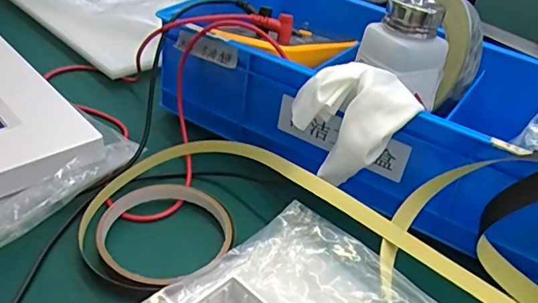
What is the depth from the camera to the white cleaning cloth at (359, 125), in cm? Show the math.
Edge pixels: (317, 176), (407, 87)
Actual span across the line of sight ≈ 8.1 cm
Span in pixels = √((407 − 317)² + (176 − 87)²) = 127 px
Focal length ≈ 500 px
Distance from the camera = focal length × actual span ÷ span in pixels = 500 × 8.1 ÷ 127 = 31.9 cm
